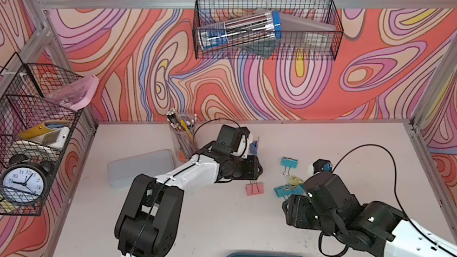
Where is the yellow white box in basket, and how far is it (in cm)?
(54, 133), 75.9 cm
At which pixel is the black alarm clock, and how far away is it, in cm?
(24, 182), 68.9 cm
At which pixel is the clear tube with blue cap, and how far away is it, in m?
(264, 26), 0.797 m
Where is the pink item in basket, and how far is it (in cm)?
(75, 95), 78.4 cm
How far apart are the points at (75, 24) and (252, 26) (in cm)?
53.1
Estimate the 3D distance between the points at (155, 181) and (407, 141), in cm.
93.7
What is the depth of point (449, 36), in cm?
101.5
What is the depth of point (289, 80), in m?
1.143
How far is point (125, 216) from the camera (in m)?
0.590
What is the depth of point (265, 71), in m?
1.108
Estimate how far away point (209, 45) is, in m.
0.827
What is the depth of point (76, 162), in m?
1.161
